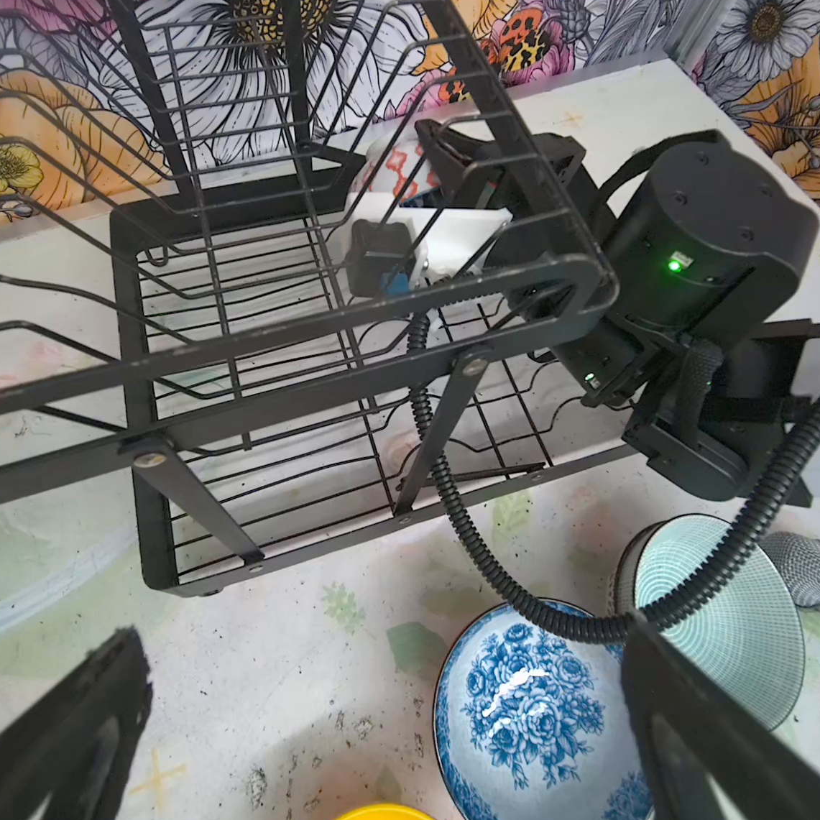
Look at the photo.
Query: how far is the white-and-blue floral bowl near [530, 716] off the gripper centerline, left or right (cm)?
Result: Approximately 9.0 cm to the right.
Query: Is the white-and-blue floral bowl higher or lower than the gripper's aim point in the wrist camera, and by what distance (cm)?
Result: Move 21.6 cm down.
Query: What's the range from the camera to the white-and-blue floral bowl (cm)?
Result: 29.6 cm from the camera.
